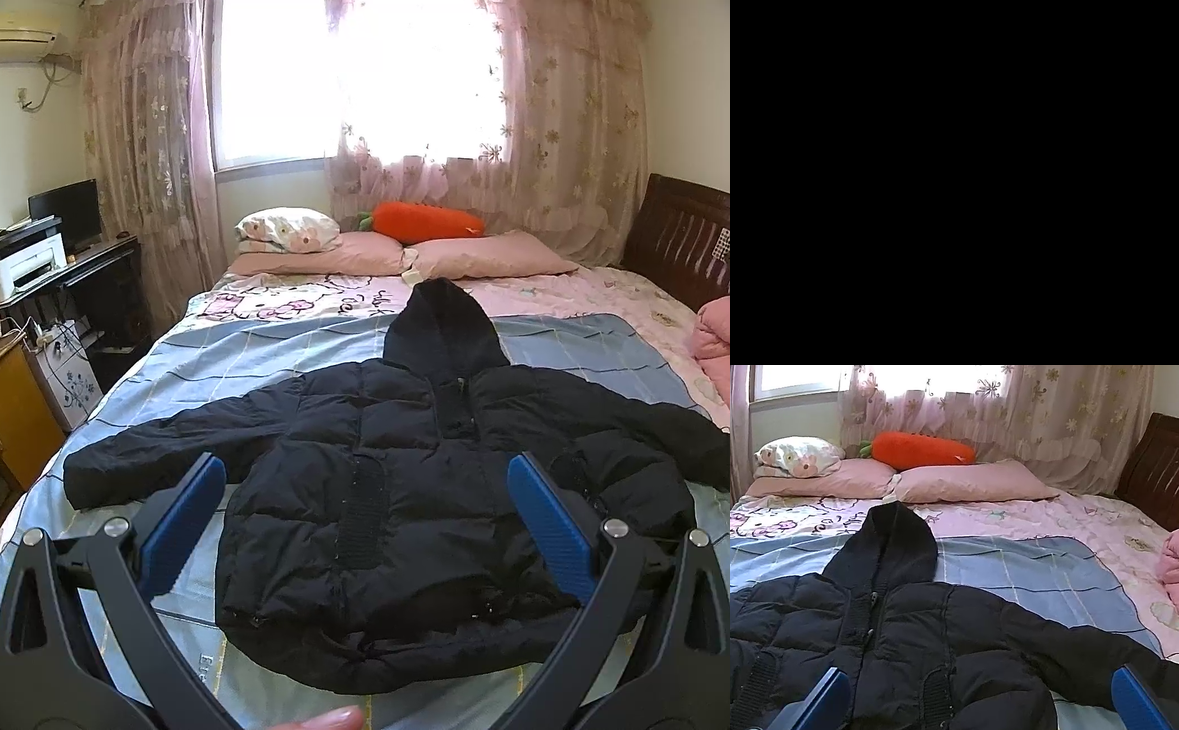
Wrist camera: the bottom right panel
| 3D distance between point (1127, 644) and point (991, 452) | 1.3 m |
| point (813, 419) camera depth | 1.4 m |
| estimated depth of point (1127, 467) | 1.6 m |
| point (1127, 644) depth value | 0.5 m |
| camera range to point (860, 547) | 0.8 m |
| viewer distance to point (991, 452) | 1.5 m |
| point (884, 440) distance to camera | 1.4 m |
